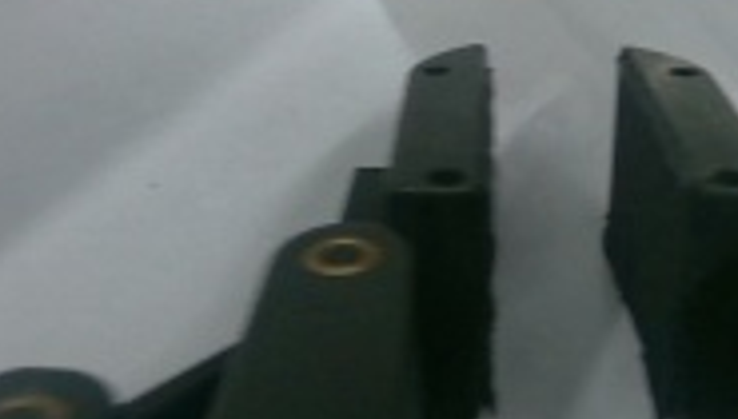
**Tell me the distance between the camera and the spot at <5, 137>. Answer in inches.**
4.4 inches.

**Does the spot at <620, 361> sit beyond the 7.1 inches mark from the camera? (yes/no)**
No.

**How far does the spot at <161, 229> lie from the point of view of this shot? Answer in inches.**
4.2 inches.

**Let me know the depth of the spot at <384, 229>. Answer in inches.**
3.0 inches.

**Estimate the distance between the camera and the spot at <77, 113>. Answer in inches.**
4.4 inches.

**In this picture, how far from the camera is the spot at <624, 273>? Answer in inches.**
3.8 inches.

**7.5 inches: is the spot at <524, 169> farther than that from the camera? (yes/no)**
No.

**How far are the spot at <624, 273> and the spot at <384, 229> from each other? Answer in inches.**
1.3 inches.

